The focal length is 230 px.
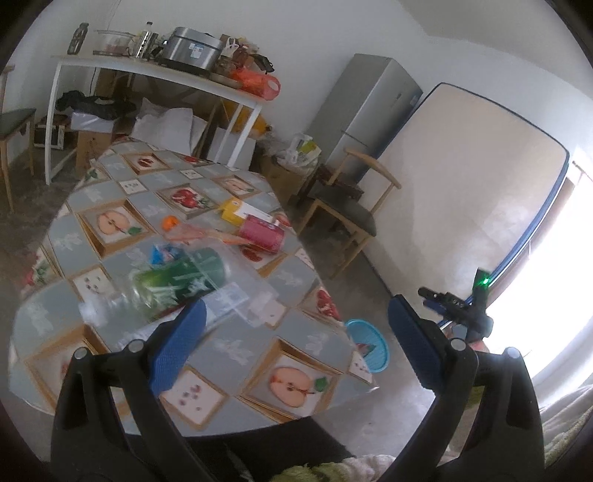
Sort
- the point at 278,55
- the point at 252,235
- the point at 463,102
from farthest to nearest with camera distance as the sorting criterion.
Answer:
the point at 278,55, the point at 463,102, the point at 252,235

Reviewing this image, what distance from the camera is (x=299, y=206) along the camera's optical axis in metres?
2.013

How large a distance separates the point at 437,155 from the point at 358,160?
79.8 centimetres

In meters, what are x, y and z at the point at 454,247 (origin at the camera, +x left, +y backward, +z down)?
(-1.088, -1.315, 0.086)

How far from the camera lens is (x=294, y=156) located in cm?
176.1

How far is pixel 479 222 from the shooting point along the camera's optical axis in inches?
47.35

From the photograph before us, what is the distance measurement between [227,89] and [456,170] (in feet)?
5.364

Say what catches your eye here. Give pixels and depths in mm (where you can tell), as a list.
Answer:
- yellow box (235, 210): 527 mm
- blue basket (371, 347): 876 mm
- orange bottle cap (171, 223)
- green wrapper (182, 280): 270 mm
- pink box (261, 234): 464 mm
- long orange wrapper (211, 235): 328 mm

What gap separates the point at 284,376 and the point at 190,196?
46.1cm

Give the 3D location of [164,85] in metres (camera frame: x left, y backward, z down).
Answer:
(1.103, -1.325, -1.229)

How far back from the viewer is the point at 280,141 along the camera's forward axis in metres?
1.892

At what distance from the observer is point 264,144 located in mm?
1886

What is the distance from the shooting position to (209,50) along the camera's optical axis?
700mm

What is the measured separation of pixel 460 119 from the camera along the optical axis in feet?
4.533

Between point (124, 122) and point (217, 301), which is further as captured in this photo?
point (124, 122)

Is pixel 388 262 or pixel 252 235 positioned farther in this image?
pixel 388 262

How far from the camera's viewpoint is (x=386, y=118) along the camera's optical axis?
1.867 meters

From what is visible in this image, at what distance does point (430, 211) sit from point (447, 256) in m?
0.369
